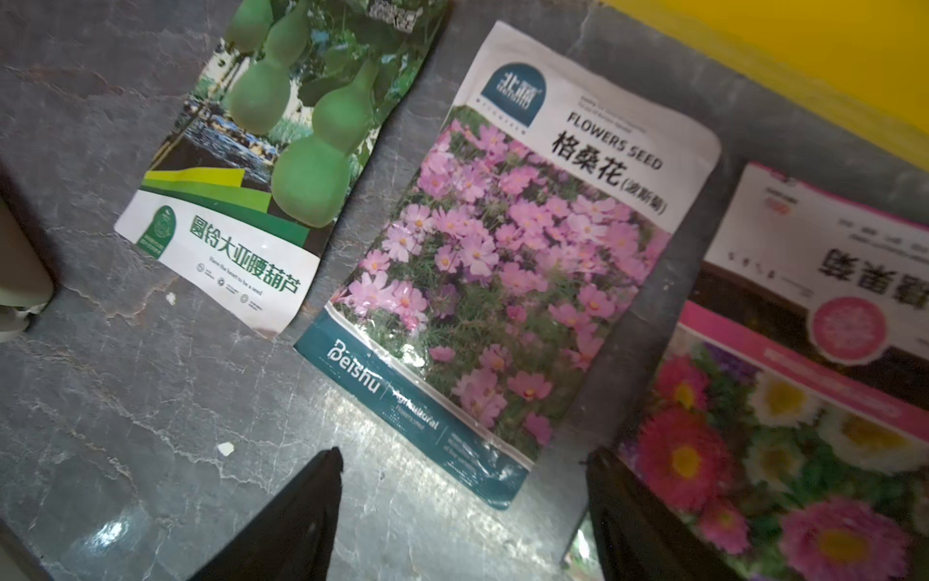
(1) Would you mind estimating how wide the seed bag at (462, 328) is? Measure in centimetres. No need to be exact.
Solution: 10 centimetres
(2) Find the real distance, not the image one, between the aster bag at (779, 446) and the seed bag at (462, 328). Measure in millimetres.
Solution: 127 millimetres
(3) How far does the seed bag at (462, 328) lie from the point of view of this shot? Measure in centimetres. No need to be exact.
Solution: 14 centimetres
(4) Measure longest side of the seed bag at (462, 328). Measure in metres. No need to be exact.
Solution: 0.17 metres
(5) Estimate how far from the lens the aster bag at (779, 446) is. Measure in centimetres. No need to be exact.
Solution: 12 centimetres
